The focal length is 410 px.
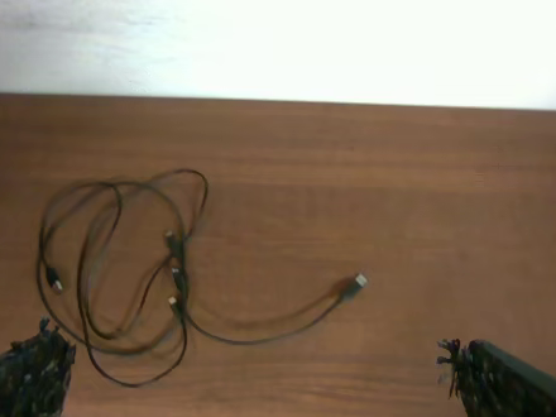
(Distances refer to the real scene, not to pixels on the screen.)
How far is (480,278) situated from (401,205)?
0.134m

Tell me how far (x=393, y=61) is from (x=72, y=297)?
513mm

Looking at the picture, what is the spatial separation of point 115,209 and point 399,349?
1.295 feet

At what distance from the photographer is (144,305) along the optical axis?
48.3 cm

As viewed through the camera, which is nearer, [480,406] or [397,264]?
[480,406]

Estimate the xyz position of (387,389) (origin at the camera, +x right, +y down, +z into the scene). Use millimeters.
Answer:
(120, 200, 450)

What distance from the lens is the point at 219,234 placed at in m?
0.527

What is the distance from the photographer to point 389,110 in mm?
630

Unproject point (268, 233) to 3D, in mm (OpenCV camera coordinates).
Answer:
(-13, 32, 531)

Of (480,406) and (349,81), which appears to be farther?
(349,81)

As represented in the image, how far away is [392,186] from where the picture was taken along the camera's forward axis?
56.9cm

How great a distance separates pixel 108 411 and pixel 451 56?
60.3cm

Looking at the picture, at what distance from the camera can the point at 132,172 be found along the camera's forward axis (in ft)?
1.850

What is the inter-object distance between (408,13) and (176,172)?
358 mm

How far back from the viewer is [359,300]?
49.5 centimetres

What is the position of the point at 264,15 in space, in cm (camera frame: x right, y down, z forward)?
(-1.6, -23.5, 50.1)

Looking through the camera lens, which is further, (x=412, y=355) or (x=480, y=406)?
(x=412, y=355)

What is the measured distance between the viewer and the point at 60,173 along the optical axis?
1.833 feet

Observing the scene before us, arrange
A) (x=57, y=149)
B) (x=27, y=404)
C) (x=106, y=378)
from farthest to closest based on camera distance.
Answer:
(x=57, y=149), (x=106, y=378), (x=27, y=404)

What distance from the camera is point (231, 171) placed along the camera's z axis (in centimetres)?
57.1

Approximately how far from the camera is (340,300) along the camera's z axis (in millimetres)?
493

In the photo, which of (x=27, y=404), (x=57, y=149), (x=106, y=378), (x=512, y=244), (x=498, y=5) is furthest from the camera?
(x=57, y=149)

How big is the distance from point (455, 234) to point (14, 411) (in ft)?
1.784
